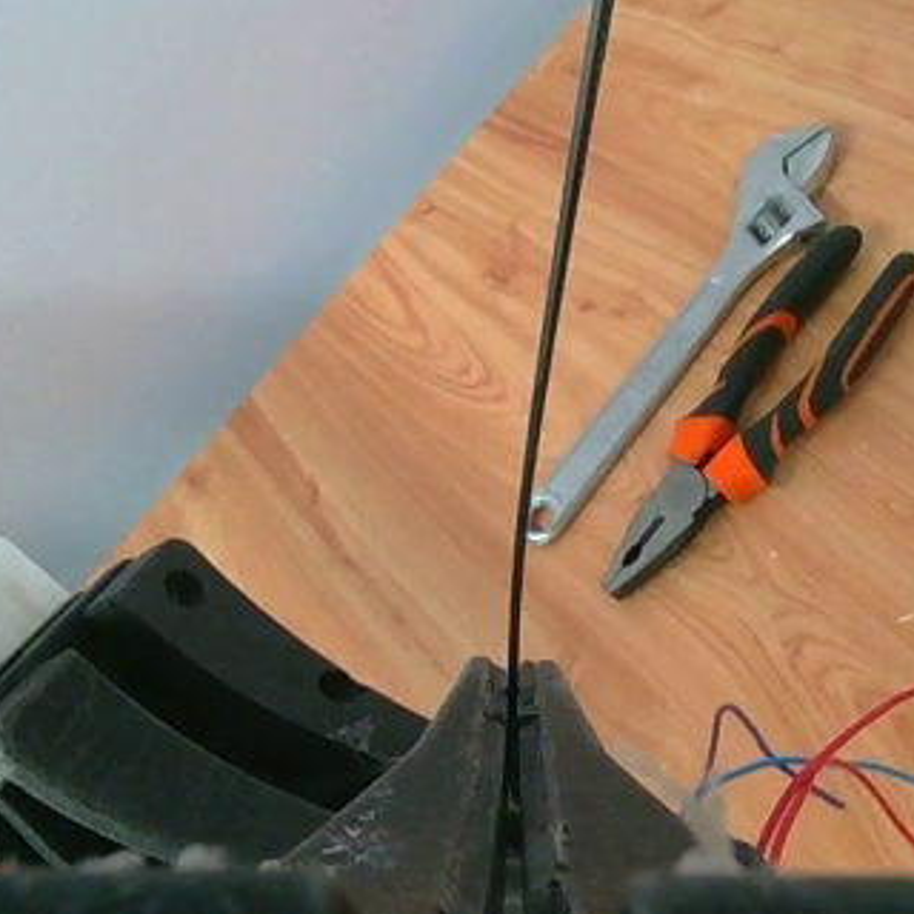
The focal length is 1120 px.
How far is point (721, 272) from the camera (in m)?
0.543
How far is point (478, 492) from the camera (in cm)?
58.1
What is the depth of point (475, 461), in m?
0.591
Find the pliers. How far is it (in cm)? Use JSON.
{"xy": [721, 466], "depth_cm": 48.8}
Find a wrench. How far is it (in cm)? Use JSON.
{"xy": [786, 172], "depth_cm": 54.2}
